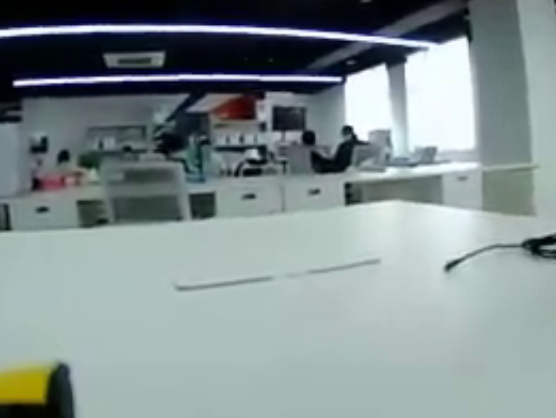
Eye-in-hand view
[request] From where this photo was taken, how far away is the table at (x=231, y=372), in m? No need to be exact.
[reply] 0.33 m
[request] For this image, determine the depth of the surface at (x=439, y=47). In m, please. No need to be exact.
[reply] 5.57 m
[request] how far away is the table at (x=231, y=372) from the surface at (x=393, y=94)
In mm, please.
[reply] 5969 mm
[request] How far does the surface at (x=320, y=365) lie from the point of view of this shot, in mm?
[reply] 327 mm
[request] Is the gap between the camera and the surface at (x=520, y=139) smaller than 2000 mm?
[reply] No
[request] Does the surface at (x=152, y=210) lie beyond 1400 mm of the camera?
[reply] Yes
